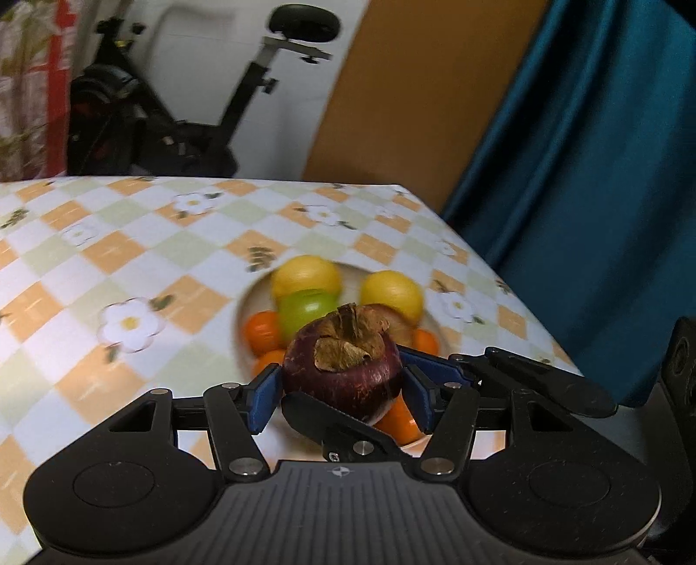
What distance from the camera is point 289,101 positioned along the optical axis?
1.056 m

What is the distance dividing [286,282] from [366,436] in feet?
0.597

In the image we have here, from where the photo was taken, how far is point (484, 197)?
0.655 meters

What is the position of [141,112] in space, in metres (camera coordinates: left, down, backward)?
(0.683, -0.614, -0.822)

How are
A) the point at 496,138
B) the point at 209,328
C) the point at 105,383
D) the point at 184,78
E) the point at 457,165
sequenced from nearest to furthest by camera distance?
the point at 105,383 < the point at 209,328 < the point at 496,138 < the point at 457,165 < the point at 184,78

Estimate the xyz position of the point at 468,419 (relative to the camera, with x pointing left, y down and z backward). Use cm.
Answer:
(-3.4, 3.4, -7.9)

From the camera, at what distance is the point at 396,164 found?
0.632 meters

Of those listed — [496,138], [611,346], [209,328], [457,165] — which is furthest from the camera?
[457,165]

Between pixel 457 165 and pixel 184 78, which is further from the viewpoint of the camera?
pixel 184 78

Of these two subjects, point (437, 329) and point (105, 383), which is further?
point (437, 329)

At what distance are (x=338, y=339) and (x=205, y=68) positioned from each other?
1294mm

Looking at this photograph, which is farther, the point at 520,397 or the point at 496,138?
the point at 496,138

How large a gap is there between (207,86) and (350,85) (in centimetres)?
80.6

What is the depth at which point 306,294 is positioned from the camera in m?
0.221

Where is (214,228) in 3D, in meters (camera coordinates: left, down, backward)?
(0.148, -0.075, -0.352)

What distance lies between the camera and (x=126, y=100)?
0.739m

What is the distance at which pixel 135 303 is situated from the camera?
24.1 cm

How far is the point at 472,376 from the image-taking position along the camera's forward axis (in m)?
0.154

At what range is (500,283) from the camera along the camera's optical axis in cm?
49.4

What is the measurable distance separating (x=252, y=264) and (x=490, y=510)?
316 millimetres

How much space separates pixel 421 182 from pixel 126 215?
563mm

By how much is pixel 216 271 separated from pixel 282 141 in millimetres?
1036

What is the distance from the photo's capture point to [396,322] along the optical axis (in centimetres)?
23.9
